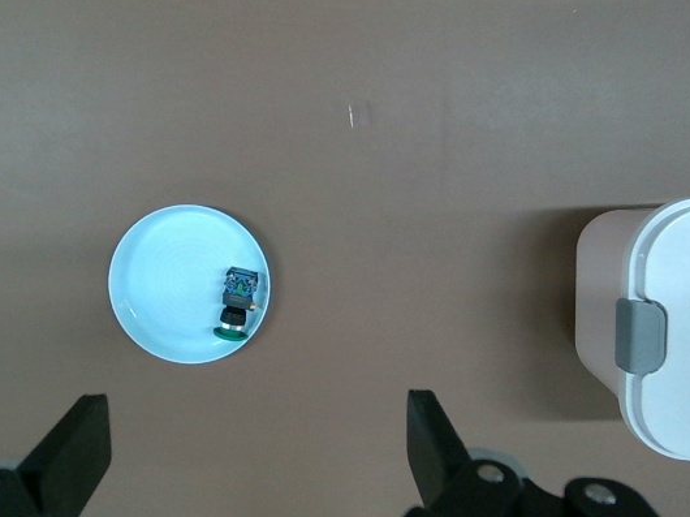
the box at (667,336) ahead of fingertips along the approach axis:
26.5 centimeters.
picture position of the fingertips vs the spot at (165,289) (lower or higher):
Lower.
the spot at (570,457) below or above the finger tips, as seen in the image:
Below.
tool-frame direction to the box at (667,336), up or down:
Down.
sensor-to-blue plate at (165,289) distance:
58.9 centimeters.
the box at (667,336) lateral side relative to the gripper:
Right.
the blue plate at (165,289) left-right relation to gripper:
Left.
